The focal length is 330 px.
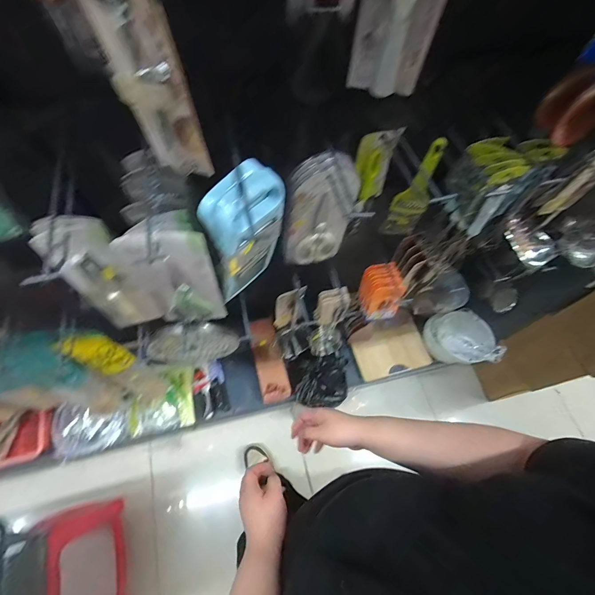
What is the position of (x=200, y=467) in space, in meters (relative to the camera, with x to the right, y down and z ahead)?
(-0.487, 0.848, 1.668)

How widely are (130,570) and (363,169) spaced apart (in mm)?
1460

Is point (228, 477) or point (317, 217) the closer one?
point (317, 217)

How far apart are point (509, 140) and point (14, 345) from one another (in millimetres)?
988

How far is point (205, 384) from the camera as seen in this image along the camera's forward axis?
1302 mm

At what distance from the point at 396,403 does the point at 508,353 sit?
0.59m

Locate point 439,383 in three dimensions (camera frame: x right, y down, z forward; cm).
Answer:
(60.6, 36.9, 142.6)

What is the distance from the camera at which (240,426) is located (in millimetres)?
1741

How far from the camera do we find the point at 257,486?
52.4 centimetres

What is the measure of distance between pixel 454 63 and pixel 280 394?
110.1 centimetres

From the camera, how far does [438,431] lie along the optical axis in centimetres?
51.3

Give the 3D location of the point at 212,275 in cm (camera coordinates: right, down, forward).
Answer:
(-13.9, -3.7, 54.7)

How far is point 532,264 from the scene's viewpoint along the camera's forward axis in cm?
72.3

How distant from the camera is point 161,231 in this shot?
448 millimetres

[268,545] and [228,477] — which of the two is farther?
[228,477]

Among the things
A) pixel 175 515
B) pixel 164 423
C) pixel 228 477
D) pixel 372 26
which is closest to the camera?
pixel 372 26

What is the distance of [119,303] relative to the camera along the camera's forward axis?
1.951 feet

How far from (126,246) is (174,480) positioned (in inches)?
59.74

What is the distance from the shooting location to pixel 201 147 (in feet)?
1.11

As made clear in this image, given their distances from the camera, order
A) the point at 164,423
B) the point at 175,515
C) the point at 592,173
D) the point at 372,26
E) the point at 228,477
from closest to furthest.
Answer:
the point at 372,26 → the point at 592,173 → the point at 164,423 → the point at 175,515 → the point at 228,477

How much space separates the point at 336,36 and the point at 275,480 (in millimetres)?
613

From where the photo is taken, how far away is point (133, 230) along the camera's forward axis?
1.457 feet

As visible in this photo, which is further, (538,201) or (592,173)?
(538,201)
